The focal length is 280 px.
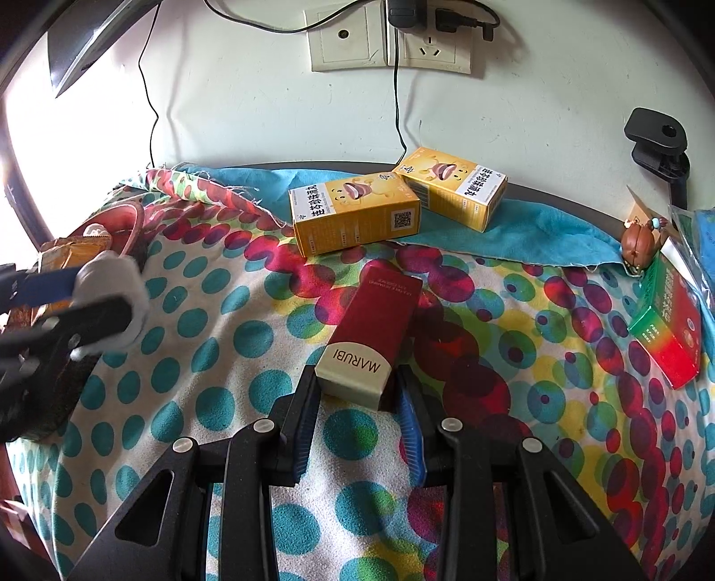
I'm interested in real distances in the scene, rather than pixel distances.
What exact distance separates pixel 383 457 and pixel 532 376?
0.087 m

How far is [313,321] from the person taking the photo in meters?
0.154

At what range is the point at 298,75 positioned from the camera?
0.228m

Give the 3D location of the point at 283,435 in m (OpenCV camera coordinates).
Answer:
(-0.022, 0.040, 0.075)

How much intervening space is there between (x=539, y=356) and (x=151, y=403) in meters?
0.227

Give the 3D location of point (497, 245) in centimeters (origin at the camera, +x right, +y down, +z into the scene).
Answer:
(10.4, -4.3, 18.2)

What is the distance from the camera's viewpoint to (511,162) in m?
0.244

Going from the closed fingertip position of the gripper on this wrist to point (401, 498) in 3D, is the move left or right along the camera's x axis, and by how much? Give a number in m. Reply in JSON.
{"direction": "right", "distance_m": 0.018}

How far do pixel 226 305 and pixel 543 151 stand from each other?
0.342 m

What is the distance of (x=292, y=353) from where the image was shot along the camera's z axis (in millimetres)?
142

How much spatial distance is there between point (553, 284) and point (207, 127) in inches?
17.94

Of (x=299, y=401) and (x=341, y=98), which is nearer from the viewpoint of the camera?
(x=299, y=401)

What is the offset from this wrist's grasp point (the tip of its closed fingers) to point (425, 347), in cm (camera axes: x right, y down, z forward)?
(3.5, -1.4, 1.0)

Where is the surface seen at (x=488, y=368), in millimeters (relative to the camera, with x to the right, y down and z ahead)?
(68, 33, 127)

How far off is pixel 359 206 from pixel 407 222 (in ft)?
0.119

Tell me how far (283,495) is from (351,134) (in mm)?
337

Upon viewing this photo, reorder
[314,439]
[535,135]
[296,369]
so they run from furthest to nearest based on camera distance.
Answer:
[535,135], [296,369], [314,439]

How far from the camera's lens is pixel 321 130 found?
282 millimetres

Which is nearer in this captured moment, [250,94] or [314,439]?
[314,439]

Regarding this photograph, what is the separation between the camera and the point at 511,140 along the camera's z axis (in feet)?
0.738

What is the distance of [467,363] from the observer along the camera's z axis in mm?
131

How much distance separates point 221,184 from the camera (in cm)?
24.1

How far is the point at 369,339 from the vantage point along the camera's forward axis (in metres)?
0.112

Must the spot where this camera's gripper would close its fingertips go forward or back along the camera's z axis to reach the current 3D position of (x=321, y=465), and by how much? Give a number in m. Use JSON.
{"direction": "back", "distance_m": 0.025}

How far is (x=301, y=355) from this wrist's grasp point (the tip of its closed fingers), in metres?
0.033

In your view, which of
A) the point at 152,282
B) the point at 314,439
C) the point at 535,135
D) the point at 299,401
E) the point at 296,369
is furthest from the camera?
the point at 535,135

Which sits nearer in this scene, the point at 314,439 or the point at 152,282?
the point at 314,439
